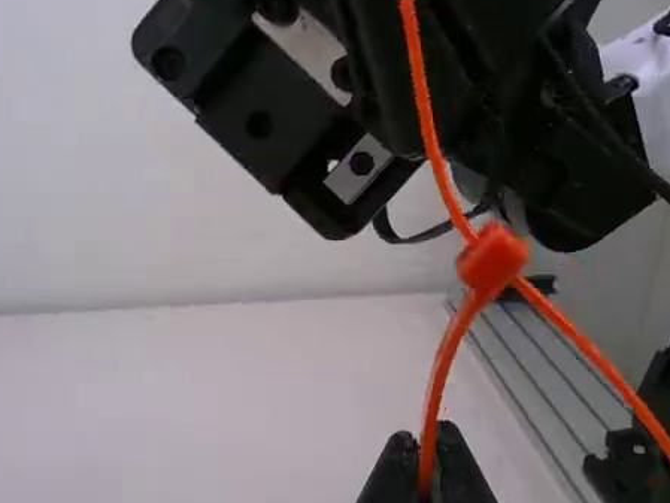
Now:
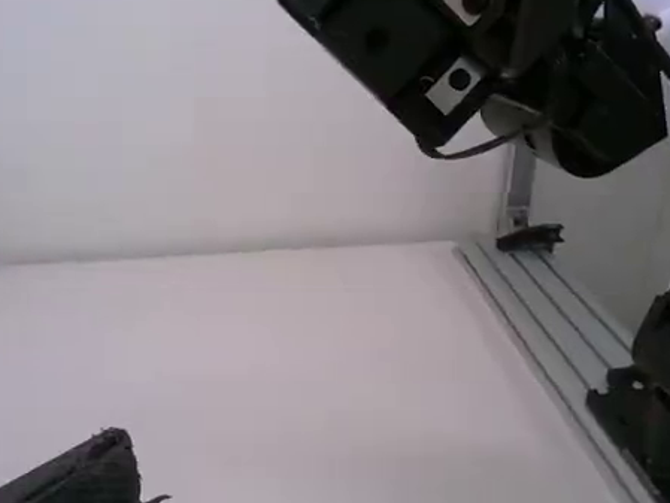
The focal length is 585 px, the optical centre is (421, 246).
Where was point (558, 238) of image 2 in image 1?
[551, 288]
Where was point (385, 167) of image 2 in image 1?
hidden
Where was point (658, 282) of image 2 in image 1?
[660, 332]
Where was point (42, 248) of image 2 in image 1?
[9, 299]
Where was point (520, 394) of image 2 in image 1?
[511, 459]
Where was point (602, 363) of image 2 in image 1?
[600, 425]
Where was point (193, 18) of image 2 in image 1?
hidden
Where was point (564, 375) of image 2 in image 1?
[559, 437]
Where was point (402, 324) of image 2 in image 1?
[386, 381]
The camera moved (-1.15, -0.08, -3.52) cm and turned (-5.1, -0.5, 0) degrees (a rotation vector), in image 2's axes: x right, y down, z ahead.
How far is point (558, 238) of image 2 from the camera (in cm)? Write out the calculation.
Same point in image 1: (551, 288)
Lens distortion: small
Corrected for the turn = (551, 288) rotated by (5.1, 0.5, 0) degrees = (556, 236)
Parallax in x = 556 - 558 = -2 px, too small to triangulate
Depth ≈ 90.8 cm
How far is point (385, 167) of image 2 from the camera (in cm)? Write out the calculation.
Same point in image 1: hidden, so can't triangulate
Depth ≈ 91.7 cm
